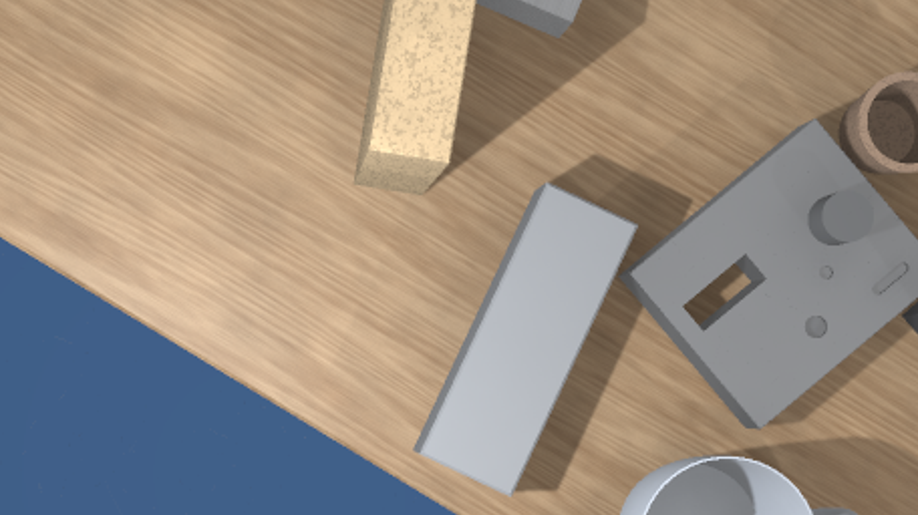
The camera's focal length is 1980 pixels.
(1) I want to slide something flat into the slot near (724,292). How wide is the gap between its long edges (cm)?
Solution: 1.6 centimeters
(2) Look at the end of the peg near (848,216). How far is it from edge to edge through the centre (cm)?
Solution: 2.5 centimeters
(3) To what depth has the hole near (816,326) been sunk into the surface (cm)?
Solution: 0.4 centimeters
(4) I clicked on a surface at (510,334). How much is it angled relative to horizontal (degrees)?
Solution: 0°
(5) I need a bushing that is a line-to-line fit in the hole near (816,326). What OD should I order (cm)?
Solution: 1.1 centimeters
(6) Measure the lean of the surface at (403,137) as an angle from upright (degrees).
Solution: 90°
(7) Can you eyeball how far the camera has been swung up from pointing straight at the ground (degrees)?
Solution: 7°
